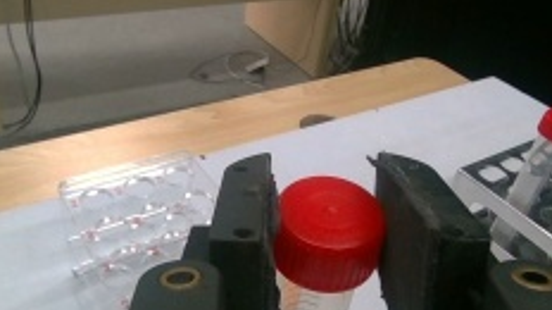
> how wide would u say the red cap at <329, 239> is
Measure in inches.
about 0.7 inches
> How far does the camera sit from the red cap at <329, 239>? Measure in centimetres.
about 9.4 centimetres
